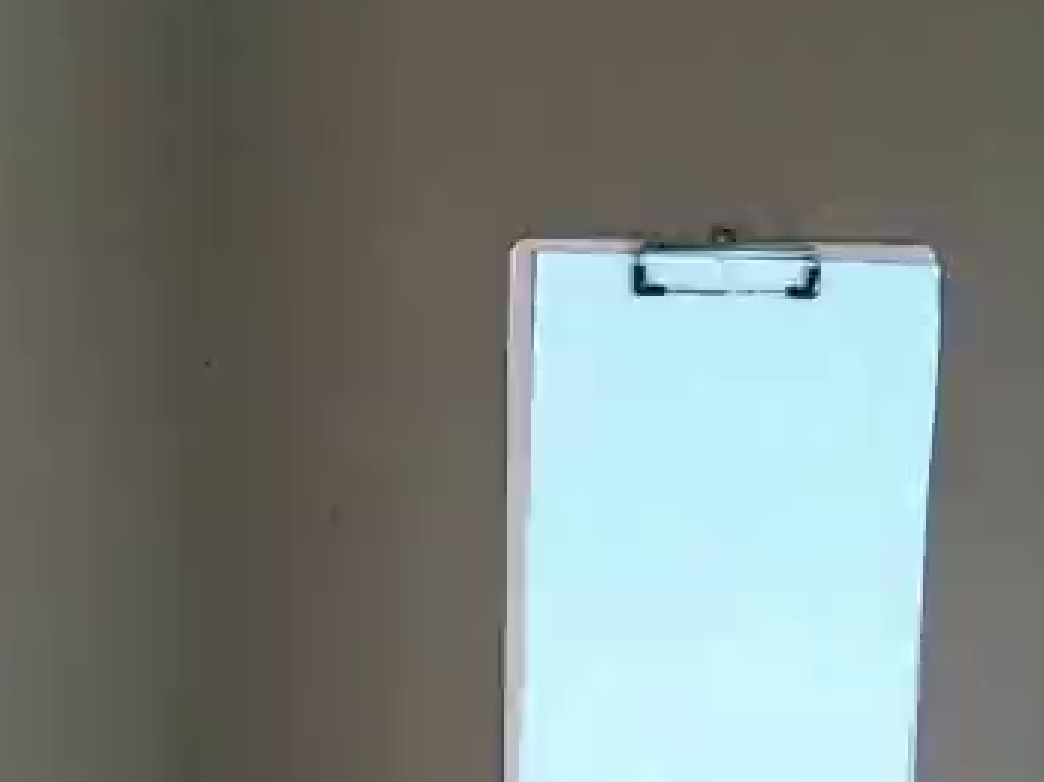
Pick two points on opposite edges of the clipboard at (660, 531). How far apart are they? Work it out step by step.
Physical span ≈ 22.0 cm
Edge pixels: (509, 530), (925, 534)
Apparent span = √((925 - 509)² + (534 - 530)²) = 416 px
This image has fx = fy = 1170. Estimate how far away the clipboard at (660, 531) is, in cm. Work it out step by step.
Distance from the camera = focal length · physical span / apparent span = 1170 · 22.0 / 416 = 61.9 cm
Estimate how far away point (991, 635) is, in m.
0.620
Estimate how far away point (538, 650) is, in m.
0.616
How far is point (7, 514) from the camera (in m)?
0.606
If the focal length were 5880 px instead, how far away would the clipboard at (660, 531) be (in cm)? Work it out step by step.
Distance from the camera = focal length · physical span / apparent span = 5880 · 22.0 / 416 = 311.0 cm
